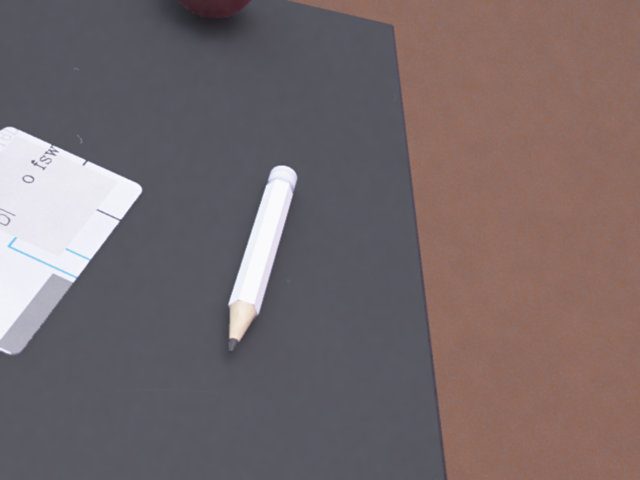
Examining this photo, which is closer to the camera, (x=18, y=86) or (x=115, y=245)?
(x=115, y=245)

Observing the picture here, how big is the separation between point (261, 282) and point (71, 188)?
0.075 m

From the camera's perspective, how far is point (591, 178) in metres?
1.766

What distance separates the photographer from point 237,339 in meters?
0.321

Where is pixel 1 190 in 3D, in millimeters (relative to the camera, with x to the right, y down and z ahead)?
(-106, -16, 344)

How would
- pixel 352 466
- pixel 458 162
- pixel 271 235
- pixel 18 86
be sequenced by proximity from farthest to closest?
pixel 458 162, pixel 18 86, pixel 271 235, pixel 352 466

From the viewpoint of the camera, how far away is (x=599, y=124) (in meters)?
1.889

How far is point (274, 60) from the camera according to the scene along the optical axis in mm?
438

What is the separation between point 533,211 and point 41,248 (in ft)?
4.584

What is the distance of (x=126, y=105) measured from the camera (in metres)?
0.392

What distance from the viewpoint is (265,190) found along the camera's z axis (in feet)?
1.224

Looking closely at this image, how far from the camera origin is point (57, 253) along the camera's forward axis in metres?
0.332

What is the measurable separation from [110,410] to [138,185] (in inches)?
3.71

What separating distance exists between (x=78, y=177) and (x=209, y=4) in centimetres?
10.8

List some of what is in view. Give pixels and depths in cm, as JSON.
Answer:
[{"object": "card", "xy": [49, 228], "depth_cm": 33.8}]

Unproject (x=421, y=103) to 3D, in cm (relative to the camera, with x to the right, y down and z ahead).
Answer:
(17.5, -23.5, 177.9)

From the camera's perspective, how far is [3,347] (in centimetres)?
30.2

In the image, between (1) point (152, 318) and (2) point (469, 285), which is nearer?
(1) point (152, 318)
